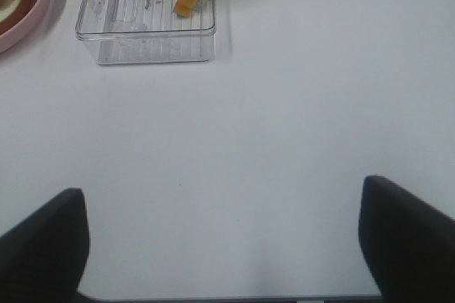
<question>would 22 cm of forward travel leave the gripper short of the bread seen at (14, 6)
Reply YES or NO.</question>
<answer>YES.</answer>
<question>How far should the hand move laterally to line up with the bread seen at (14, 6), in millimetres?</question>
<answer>207 mm to the left.</answer>
